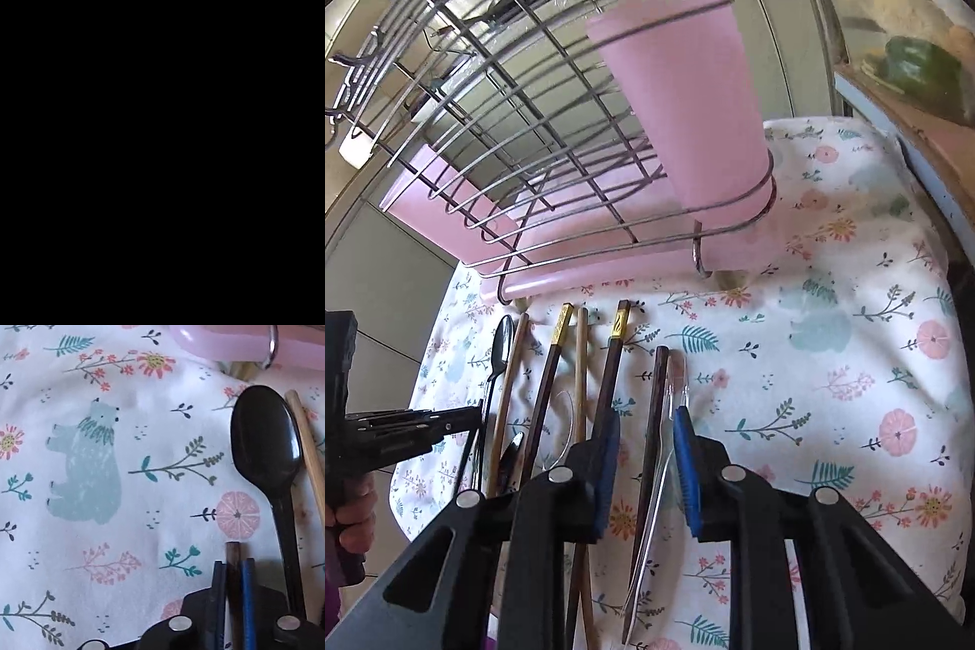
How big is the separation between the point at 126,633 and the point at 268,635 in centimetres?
7.2

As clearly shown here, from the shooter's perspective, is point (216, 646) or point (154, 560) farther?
point (154, 560)

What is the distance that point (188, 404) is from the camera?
5.70 inches

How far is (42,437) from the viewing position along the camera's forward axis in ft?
0.459

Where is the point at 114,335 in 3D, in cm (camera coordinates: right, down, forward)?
(-3.3, -8.9, 15.0)

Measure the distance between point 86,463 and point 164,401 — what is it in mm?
52

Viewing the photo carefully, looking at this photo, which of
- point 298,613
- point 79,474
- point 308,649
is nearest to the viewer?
point 308,649

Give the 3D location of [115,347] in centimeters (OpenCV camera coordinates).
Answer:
(-3.1, -7.9, 14.9)

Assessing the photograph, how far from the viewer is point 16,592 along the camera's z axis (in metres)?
0.119

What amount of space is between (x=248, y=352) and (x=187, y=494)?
7.4 centimetres

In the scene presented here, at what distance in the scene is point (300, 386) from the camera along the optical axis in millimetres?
145

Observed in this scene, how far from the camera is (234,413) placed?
0.427ft

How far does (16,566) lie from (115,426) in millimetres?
86

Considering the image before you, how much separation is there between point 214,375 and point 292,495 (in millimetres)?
76

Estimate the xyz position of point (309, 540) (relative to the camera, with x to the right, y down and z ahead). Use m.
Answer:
(0.072, 0.027, 0.125)

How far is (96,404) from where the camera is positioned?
14.4cm

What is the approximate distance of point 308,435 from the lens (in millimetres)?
125

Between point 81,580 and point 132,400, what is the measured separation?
0.302 feet

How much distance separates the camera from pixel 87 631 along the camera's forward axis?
0.382 feet

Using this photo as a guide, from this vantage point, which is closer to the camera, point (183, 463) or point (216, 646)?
point (216, 646)

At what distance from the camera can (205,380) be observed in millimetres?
143

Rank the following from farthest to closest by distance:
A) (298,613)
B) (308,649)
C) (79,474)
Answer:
(79,474)
(298,613)
(308,649)
